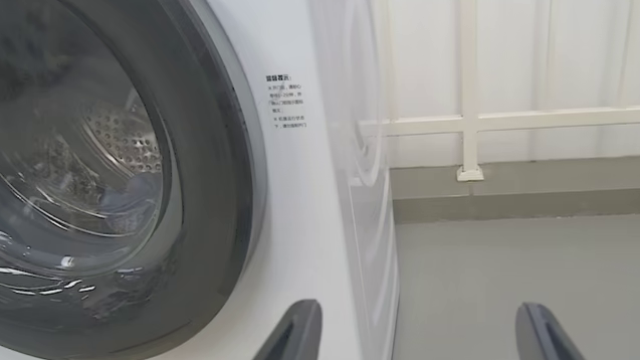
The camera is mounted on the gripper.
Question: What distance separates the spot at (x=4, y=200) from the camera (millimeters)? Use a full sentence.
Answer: The camera sees the spot at (x=4, y=200) at a depth of 607mm.

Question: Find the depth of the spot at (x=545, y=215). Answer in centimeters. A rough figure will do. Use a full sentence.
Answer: The distance between the lens and the spot at (x=545, y=215) is 123cm.

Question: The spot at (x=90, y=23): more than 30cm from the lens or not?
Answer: yep

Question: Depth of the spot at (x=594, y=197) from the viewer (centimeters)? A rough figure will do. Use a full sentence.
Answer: The distance from the camera to the spot at (x=594, y=197) is 119cm.

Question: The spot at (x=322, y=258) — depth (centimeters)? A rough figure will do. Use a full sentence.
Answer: The range from the camera to the spot at (x=322, y=258) is 50cm.

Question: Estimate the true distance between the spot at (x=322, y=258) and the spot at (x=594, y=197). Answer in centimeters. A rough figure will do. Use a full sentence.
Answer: Measured in 3D, the distance from the spot at (x=322, y=258) to the spot at (x=594, y=197) is 99cm.

